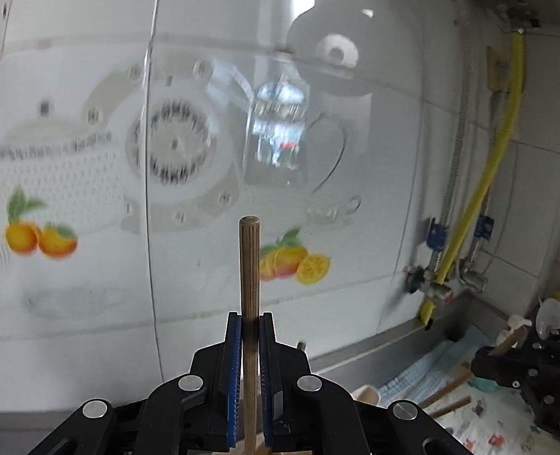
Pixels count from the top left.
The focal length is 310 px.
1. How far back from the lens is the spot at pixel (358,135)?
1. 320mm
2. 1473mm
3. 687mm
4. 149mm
1
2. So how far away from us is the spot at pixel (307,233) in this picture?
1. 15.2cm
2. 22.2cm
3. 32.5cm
3
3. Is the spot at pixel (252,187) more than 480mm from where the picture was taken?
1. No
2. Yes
1
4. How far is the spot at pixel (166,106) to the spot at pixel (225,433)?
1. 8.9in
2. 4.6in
1
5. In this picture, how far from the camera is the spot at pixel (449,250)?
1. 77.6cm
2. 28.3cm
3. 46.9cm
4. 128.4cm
3
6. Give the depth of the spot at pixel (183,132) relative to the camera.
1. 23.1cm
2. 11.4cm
1
